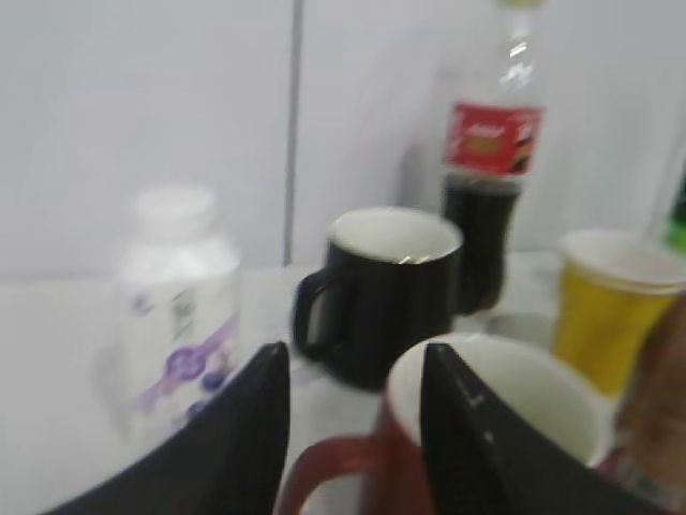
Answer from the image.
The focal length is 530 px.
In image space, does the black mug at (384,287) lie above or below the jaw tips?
The black mug at (384,287) appears above the jaw tips in the frame.

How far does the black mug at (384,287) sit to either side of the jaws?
To line the gripper up with the black mug at (384,287), it needs to move 20 millimeters to the right.

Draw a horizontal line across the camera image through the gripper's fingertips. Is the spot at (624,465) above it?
No.

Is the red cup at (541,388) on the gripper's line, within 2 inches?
no

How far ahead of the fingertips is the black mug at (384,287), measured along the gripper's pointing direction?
Looking down the gripper's axis, the fingertips are behind the black mug at (384,287) by 164 millimeters.

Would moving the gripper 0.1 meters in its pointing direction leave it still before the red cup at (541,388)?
no

